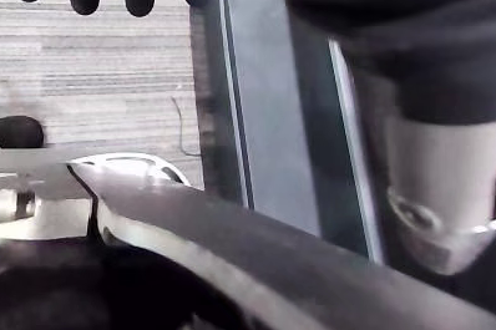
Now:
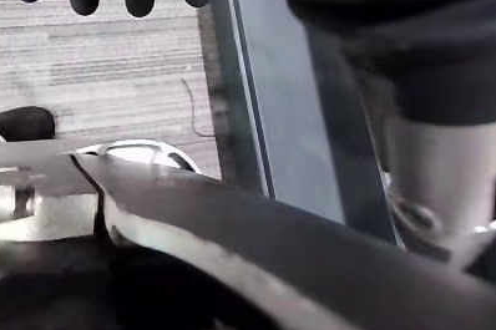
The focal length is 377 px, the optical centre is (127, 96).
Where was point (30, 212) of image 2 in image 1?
moved
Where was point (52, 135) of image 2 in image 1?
[42, 145]
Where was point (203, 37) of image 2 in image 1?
[195, 58]
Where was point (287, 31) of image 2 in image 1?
[276, 58]
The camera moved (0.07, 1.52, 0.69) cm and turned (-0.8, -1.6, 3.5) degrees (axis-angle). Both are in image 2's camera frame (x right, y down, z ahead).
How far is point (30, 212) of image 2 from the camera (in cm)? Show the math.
In image 1: it moved, so can't triangulate
Depth by eye ≈ 12.5 cm
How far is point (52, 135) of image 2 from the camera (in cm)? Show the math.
In image 1: (42, 145)
Lens distortion: small
Corrected for the turn = (42, 145) rotated by (0.8, 1.6, -3.5) degrees = (56, 144)
Disparity in y = 144 - 135 = 9 px, too small to triangulate
Depth by eye ≈ 57.7 cm
